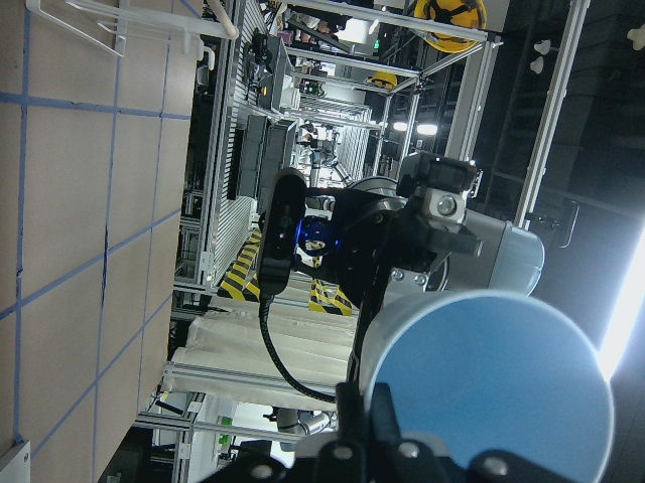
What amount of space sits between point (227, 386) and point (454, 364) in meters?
1.79

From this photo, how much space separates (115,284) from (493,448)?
81.4cm

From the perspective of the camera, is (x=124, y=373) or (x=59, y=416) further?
(x=124, y=373)

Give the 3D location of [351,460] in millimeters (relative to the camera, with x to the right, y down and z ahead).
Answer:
(6, 51, 110)

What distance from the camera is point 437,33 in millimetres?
1859

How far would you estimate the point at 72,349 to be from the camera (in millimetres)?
728

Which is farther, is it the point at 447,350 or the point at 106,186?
the point at 106,186

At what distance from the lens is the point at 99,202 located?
738 millimetres

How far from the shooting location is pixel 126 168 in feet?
2.72

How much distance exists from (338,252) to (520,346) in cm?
14.5

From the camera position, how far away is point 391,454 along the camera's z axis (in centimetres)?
11.2

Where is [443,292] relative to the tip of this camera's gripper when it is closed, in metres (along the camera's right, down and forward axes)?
(0.033, -0.039, 0.019)

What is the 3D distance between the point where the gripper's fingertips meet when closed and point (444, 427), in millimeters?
57

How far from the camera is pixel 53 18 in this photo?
0.53 meters

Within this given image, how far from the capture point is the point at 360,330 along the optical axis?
0.865 ft

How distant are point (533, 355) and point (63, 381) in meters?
0.74

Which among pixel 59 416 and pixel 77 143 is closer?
pixel 77 143

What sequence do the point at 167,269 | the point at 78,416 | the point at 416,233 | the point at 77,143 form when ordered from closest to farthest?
the point at 416,233
the point at 77,143
the point at 78,416
the point at 167,269

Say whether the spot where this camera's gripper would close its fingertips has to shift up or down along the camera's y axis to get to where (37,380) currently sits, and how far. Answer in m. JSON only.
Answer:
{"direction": "down", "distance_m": 0.130}

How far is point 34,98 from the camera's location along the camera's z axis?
1.720 ft

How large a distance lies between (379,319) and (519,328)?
0.176ft

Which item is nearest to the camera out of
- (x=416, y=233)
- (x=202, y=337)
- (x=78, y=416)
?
(x=416, y=233)

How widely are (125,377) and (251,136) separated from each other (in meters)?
1.31

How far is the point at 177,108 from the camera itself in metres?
1.08

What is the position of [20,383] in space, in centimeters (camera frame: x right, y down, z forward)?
(-38.8, 17.9, 59.3)

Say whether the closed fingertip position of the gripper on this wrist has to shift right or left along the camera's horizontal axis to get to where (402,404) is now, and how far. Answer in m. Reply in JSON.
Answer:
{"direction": "right", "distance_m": 0.020}

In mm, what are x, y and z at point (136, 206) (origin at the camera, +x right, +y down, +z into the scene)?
(-367, -71, 909)
